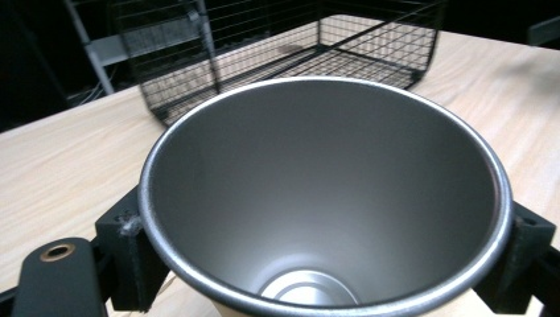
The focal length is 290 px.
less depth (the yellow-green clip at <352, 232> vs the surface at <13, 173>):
No yellow-green clip in this image.
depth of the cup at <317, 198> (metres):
0.12
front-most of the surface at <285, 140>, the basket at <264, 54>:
surface at <285, 140>
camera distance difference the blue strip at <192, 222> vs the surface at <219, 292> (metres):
Not visible.
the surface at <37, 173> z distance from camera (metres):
0.29
